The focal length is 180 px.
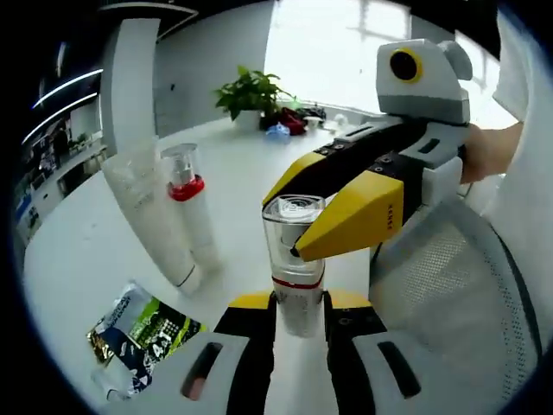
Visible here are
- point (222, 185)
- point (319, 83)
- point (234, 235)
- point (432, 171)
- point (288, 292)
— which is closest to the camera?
point (432, 171)

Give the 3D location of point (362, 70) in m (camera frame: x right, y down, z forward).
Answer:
(0.769, -1.616, 1.503)

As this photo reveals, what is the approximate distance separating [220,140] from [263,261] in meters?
0.706

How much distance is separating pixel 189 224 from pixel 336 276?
20.1cm

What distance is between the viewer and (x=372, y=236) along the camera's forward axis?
70mm

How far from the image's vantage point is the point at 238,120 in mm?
807

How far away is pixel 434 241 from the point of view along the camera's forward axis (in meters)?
0.181

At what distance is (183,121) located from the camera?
7.565 feet

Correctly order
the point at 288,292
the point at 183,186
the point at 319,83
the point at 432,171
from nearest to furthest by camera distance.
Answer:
the point at 432,171, the point at 288,292, the point at 183,186, the point at 319,83

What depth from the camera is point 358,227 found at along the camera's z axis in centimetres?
6.7

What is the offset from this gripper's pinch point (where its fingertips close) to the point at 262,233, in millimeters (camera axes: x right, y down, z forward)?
(-51, -16, 178)

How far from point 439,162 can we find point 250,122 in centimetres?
93.8

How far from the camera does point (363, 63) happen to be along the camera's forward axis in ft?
4.748

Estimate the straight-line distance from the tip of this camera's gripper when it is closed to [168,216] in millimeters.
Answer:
127

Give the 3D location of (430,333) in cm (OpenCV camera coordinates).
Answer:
(14.9, 13.1, 12.5)

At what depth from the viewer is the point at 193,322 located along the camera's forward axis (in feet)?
0.535

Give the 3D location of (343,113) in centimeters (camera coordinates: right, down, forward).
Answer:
(55.7, -113.3, 182.0)

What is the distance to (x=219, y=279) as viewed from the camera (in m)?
0.221

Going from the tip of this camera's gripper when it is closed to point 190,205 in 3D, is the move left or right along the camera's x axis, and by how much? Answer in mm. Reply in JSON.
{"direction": "left", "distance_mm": 102}

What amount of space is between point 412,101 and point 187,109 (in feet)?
10.286

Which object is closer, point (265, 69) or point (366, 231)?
point (366, 231)

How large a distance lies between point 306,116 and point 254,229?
1.146m

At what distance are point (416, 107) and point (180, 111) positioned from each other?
3258 millimetres

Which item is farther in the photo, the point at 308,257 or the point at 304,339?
the point at 304,339

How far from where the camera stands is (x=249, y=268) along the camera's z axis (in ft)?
0.796

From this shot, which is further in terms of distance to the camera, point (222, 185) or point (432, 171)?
point (222, 185)

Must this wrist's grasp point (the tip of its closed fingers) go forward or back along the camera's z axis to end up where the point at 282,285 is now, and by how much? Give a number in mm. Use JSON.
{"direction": "back", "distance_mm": 33}
